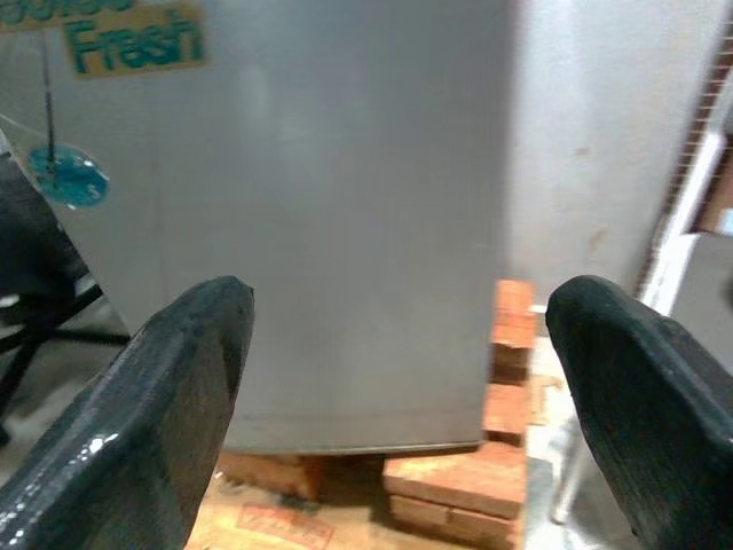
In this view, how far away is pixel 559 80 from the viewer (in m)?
0.780

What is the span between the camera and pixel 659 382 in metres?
0.066

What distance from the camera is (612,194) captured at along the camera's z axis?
2.855 feet

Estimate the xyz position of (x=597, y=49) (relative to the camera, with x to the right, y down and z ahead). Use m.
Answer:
(0.373, -0.358, 0.735)

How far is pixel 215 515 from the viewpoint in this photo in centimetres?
87.2

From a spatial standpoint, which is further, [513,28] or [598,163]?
[598,163]

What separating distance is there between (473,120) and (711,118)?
19.71 inches

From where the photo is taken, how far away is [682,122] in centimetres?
76.2

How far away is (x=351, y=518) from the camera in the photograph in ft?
2.766

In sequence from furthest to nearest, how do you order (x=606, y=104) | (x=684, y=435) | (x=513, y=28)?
(x=606, y=104) > (x=513, y=28) > (x=684, y=435)

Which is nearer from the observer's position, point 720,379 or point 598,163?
point 720,379

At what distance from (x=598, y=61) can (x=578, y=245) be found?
14.10 inches

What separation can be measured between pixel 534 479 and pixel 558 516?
71mm

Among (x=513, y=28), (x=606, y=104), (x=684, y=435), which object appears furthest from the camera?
(x=606, y=104)

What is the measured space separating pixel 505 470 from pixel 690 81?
67.5 centimetres

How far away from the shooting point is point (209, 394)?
74 mm

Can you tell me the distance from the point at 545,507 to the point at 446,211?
67.4cm

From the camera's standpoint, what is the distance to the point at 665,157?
0.805 m

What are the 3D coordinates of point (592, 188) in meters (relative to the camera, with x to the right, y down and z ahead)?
(0.434, -0.159, 0.874)

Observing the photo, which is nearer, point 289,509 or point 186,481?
point 186,481

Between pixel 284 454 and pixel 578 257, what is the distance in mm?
699

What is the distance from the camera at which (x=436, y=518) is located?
749 millimetres

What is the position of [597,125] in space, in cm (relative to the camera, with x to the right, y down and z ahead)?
(40.9, -25.8, 80.7)
